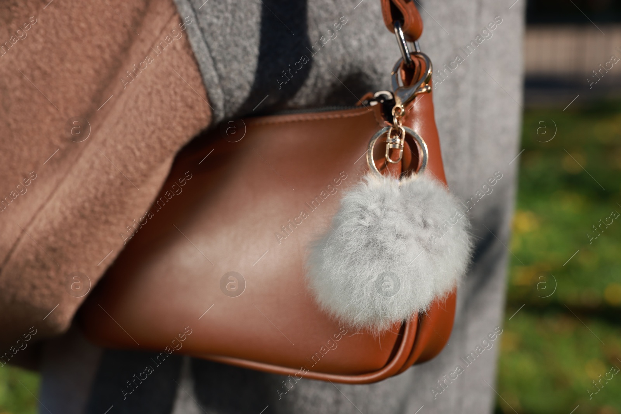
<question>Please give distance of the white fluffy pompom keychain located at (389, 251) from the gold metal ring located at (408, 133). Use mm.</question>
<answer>about 61 millimeters</answer>
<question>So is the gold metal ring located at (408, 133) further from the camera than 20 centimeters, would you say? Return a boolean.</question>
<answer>true</answer>
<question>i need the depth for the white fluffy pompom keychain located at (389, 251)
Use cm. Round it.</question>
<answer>about 32 centimeters</answer>
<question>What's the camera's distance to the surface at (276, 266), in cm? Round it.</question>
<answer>about 37 centimeters</answer>
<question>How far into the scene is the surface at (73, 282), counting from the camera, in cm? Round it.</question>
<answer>about 38 centimeters</answer>
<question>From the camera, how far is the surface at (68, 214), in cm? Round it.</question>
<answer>about 36 centimeters</answer>
